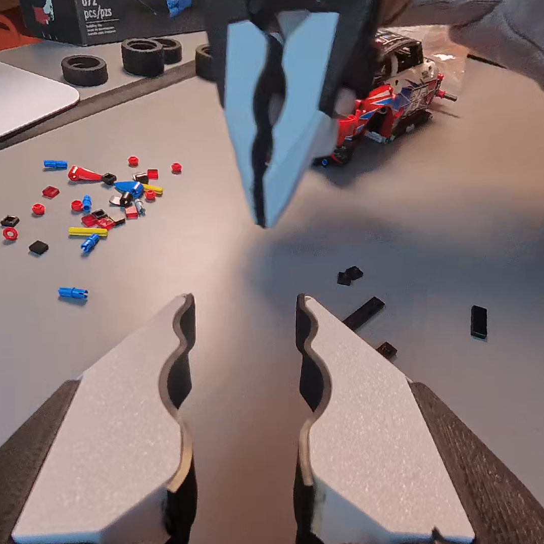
- Taking the spot at pixel x=437, y=445 as the closer one, how much farther is the spot at pixel x=511, y=390, in cm? Round it. Number only.
= 14
- Taking the spot at pixel x=50, y=374 as the closer one, how much farther is the spot at pixel x=273, y=151, in cm? Round it. Number only.
= 5
- Taking the spot at pixel x=264, y=6 as the closer one, how much farther is the spot at pixel x=497, y=223, in cm? Round it. Number only.
= 10
